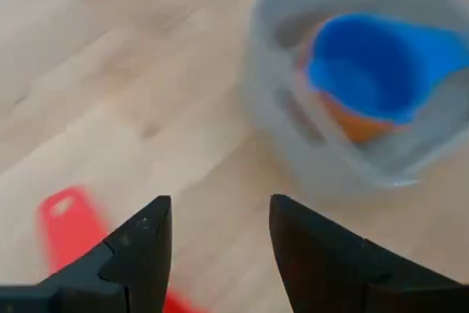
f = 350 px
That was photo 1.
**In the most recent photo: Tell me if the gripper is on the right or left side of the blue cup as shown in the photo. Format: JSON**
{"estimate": "left"}

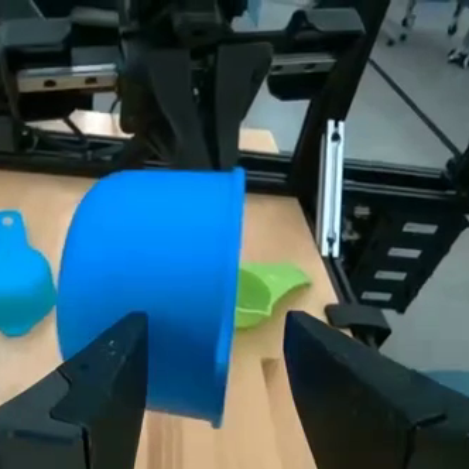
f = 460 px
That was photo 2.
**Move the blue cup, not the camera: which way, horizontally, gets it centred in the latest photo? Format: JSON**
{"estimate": "right"}

